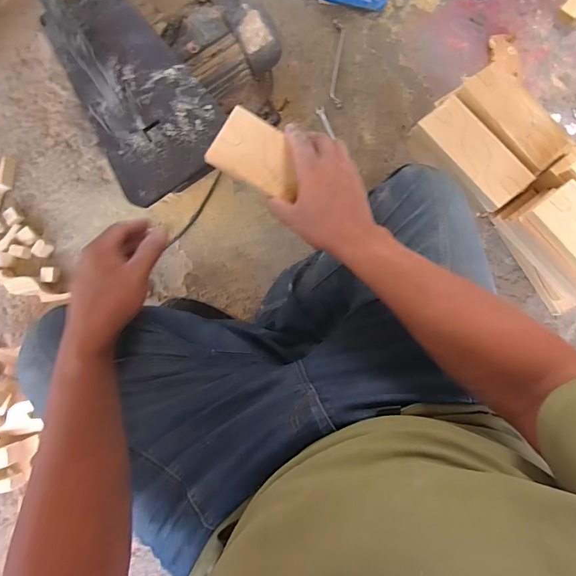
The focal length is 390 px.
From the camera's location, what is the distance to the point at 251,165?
18.00 inches

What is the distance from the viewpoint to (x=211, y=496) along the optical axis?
16.23 inches

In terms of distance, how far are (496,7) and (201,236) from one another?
28.39 inches

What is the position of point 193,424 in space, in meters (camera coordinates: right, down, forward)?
(-0.101, 0.146, 0.445)

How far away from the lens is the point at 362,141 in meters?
0.705

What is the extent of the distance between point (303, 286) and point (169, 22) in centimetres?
45.9

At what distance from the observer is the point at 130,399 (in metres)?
0.437

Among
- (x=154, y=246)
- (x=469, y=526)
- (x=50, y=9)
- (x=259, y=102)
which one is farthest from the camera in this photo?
(x=259, y=102)

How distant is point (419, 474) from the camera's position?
26.4 centimetres

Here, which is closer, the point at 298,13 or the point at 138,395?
the point at 138,395

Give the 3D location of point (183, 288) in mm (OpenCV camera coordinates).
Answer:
(-189, -4, 727)

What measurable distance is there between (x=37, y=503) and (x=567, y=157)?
0.746m

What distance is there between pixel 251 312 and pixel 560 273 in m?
0.499

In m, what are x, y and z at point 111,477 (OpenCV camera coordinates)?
(-0.160, 0.171, 0.379)

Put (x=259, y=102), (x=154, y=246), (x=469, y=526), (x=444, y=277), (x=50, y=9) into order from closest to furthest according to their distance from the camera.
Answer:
(x=469, y=526) < (x=444, y=277) < (x=154, y=246) < (x=50, y=9) < (x=259, y=102)

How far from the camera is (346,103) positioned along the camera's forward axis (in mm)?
709

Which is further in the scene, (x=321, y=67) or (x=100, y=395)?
(x=321, y=67)

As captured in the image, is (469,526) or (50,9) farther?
(50,9)

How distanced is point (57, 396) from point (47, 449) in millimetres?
43

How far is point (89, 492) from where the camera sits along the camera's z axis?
1.178 ft

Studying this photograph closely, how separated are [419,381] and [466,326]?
10.6 centimetres

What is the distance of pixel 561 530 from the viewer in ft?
0.633

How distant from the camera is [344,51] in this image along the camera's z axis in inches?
28.17
